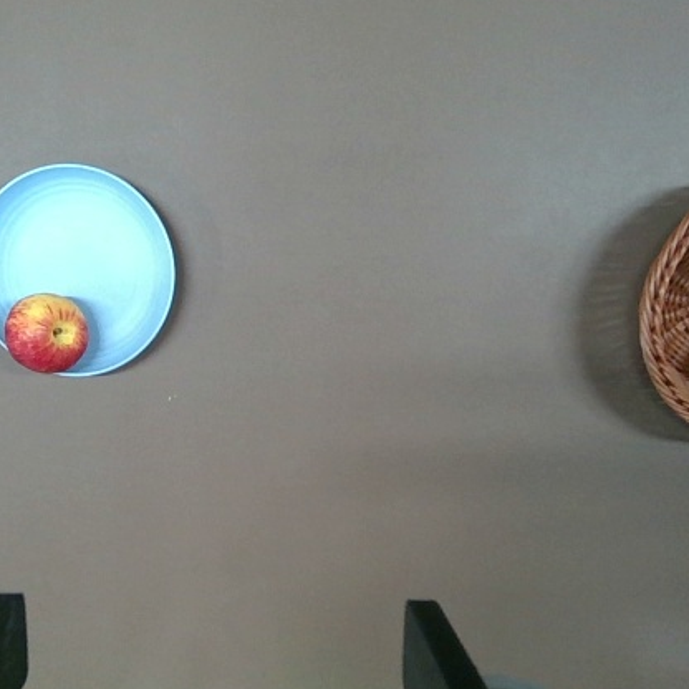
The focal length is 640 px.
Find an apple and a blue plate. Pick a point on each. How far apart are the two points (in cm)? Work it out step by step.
Apple: pixel (47, 332), depth: about 58.5 cm
Blue plate: pixel (65, 229), depth: about 61.9 cm
Offset across the image: about 10.3 cm
Depth offset = 61.9 - 58.5 = 3.4 cm
Distance = sqrt(offset across the image^2 + depth offset^2) = sqrt(10.3^2 + 3.4^2) = 10.8 cm
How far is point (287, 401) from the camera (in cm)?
64.8
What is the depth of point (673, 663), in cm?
68.3
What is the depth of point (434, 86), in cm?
59.3
